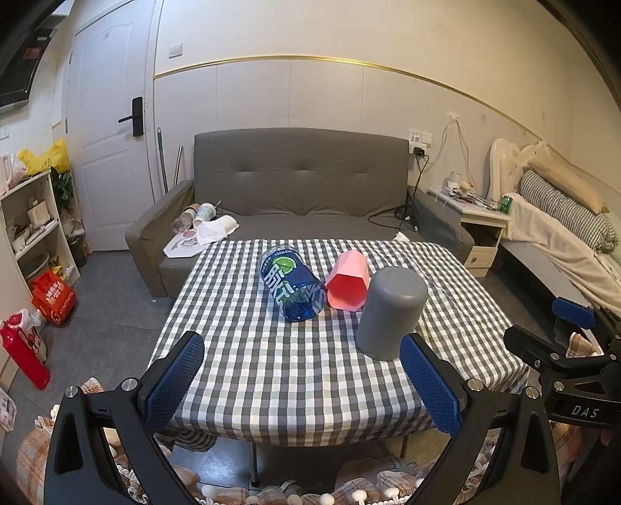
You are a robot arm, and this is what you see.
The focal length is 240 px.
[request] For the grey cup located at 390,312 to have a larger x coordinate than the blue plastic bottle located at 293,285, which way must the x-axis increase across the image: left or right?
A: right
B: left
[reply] A
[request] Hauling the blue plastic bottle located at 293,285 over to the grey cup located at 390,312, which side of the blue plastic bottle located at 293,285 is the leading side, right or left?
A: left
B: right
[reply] B
